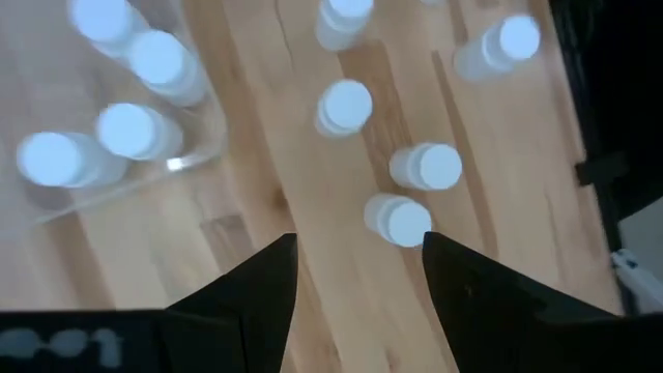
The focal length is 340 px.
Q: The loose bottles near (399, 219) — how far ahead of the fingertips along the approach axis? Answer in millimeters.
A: 138 millimeters
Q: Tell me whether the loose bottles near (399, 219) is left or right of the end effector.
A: Right
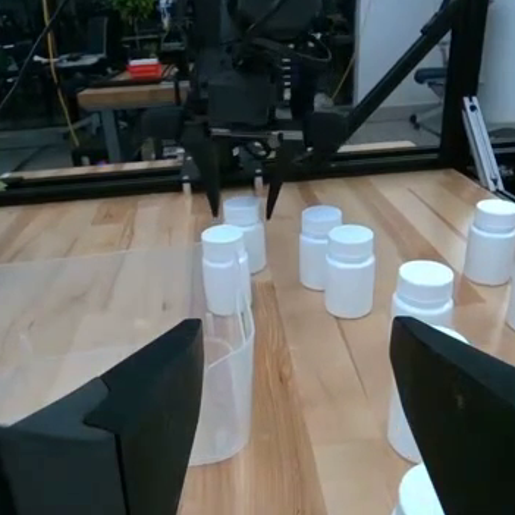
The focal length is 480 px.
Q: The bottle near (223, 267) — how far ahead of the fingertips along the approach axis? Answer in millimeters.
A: 266 millimeters
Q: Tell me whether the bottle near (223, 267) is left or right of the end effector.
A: Left
